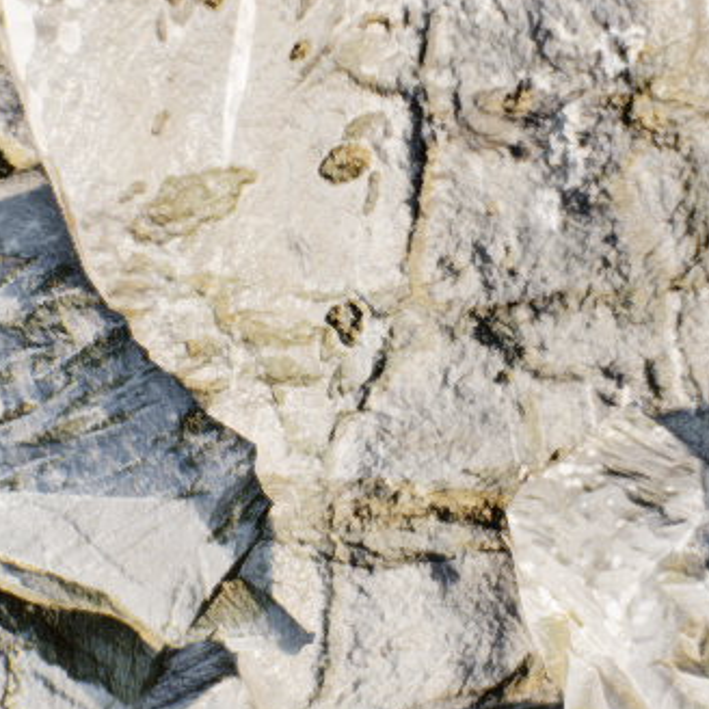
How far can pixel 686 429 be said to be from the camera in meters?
7.63

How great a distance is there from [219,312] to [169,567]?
8.70 ft

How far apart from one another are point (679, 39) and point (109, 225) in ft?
18.9

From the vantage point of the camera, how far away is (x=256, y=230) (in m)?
6.70

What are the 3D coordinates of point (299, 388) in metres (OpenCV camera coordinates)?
(-0.57, 0.32, 7.03)

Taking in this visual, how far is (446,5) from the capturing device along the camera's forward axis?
5.88 metres

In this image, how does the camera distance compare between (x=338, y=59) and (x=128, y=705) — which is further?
(x=128, y=705)

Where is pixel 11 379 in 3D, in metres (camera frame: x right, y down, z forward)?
(-3.39, 0.23, 6.77)

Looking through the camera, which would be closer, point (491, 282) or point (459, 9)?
point (459, 9)

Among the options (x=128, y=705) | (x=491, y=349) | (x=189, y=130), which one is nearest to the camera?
(x=189, y=130)

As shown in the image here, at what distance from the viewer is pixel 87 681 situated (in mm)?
7456

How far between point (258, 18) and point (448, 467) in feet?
15.7

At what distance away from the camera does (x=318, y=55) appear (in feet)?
20.1

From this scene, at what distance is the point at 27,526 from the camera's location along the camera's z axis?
6578mm

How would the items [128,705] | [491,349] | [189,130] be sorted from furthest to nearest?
[128,705] > [491,349] > [189,130]

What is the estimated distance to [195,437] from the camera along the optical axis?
7.15 m

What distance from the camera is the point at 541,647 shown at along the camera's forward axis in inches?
315

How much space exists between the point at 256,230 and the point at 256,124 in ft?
3.27

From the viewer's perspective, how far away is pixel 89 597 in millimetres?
7294

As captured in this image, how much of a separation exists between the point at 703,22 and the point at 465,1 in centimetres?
218

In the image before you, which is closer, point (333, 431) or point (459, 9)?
point (459, 9)

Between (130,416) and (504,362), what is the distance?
384 cm

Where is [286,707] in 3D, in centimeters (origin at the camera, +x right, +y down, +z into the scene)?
(-78, 395, 796)
